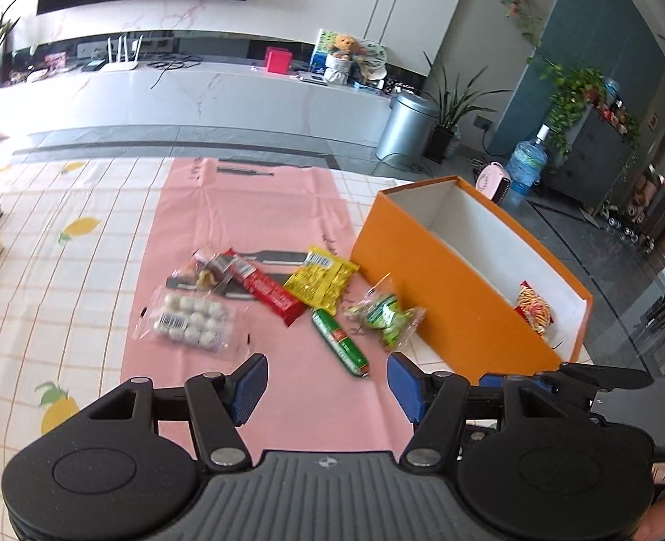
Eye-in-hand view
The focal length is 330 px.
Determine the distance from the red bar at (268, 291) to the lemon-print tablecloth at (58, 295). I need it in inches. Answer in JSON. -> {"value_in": 9.9}
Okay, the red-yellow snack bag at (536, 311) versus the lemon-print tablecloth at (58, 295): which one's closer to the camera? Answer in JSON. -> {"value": "lemon-print tablecloth"}
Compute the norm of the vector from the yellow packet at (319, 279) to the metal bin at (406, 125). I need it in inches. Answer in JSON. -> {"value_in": 59.1}
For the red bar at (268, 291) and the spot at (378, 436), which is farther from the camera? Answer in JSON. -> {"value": "red bar at (268, 291)"}
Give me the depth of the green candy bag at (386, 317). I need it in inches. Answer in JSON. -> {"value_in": 13.9}
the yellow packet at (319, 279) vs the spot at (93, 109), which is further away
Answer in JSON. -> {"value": "spot at (93, 109)"}
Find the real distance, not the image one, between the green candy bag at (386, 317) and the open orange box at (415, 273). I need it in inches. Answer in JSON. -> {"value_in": 2.5}
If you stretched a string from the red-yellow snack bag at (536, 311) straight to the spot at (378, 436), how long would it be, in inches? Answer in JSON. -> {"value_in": 11.8}
